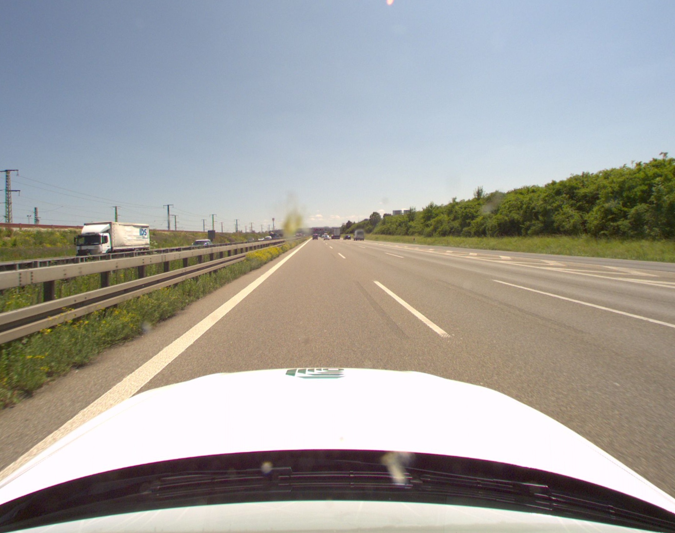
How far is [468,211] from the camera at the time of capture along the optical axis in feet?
174

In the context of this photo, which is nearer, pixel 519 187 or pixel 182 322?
pixel 182 322

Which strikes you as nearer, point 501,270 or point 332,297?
point 332,297

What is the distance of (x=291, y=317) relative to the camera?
6.51m

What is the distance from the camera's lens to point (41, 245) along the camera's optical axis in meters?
34.7

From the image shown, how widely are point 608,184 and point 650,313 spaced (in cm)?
2915

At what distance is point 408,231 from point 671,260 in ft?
199

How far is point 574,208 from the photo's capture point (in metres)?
33.2

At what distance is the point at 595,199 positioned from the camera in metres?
32.5

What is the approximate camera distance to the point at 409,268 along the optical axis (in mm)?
15327

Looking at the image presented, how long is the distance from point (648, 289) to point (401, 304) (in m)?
6.72

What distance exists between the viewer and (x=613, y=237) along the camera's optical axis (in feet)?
86.8

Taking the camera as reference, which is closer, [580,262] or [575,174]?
[580,262]

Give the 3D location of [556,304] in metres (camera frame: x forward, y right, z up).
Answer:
(7.74, 4.40, -0.72)

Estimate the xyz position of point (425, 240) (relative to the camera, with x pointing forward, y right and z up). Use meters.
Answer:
(55.55, 13.15, 4.09)

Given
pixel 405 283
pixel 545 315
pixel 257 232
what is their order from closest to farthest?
pixel 545 315 < pixel 405 283 < pixel 257 232

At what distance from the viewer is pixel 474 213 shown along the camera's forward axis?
171ft

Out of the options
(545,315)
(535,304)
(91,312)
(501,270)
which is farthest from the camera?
(501,270)

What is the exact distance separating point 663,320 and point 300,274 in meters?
9.84

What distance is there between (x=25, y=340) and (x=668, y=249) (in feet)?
92.6

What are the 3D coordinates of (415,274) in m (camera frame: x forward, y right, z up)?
(13.36, 2.78, -0.23)

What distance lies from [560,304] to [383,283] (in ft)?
14.5

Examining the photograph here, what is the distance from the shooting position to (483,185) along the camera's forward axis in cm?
5801
